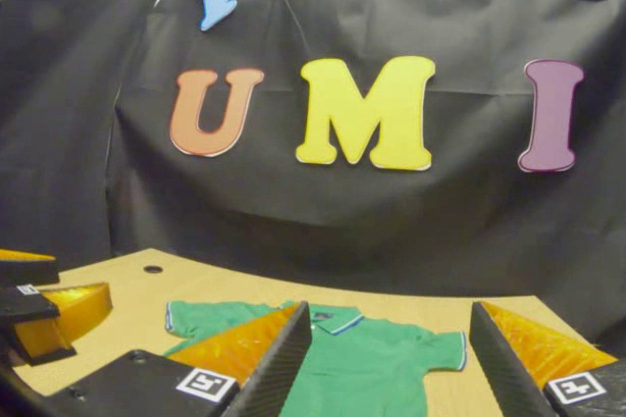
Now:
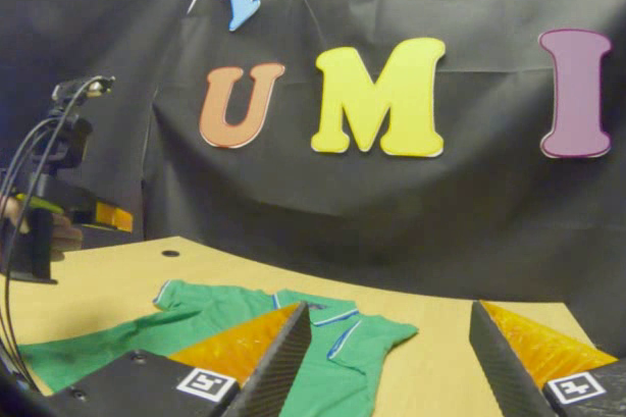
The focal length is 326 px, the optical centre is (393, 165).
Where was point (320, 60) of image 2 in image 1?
[305, 70]
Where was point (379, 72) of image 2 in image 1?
[369, 88]
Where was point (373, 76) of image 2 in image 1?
[362, 91]
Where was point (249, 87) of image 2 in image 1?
[224, 92]
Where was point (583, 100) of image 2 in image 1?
[557, 122]
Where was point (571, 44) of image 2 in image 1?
[551, 73]
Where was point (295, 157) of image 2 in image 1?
[276, 167]
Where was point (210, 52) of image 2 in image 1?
[179, 52]
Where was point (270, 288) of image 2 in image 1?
[272, 300]
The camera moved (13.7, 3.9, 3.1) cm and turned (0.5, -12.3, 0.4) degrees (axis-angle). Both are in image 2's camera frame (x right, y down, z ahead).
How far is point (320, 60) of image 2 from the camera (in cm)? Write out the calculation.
In image 1: (305, 70)
Lens distortion: too large to triangulate
Depth: about 83.4 cm
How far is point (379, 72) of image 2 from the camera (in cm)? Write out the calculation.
In image 1: (369, 88)
Lens distortion: too large to triangulate
Depth: about 76.5 cm
